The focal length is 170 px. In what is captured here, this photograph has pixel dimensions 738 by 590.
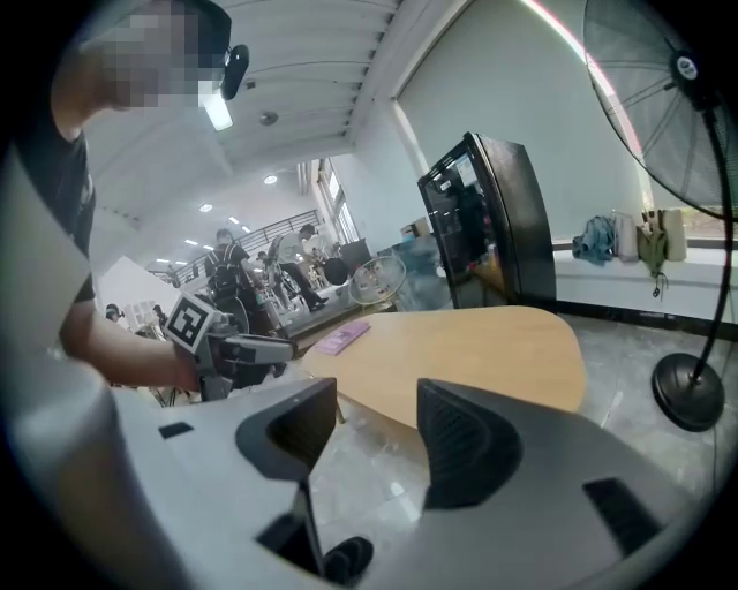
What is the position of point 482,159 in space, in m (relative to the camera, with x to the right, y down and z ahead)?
(0.346, -0.435, 0.428)

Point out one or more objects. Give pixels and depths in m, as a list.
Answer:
- table (474,346): 0.430 m

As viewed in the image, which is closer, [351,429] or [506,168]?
[506,168]

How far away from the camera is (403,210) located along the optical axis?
2161 mm

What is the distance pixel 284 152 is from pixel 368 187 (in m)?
1.479

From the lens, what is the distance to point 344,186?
352.7 cm

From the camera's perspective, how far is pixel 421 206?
1832 mm

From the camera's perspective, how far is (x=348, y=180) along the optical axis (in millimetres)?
3214

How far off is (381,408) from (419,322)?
0.420m

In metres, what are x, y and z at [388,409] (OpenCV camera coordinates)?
(0.026, 0.258, 0.340)

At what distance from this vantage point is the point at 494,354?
1.216ft

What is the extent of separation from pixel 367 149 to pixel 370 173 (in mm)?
378

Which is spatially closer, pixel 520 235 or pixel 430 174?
pixel 520 235

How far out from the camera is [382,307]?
224.5cm

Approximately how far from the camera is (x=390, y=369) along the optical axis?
481mm

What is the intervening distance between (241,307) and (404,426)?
1.706 metres

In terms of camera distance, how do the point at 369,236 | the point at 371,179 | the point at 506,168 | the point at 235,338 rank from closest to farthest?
the point at 235,338 → the point at 506,168 → the point at 371,179 → the point at 369,236

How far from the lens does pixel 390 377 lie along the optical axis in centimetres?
44.6
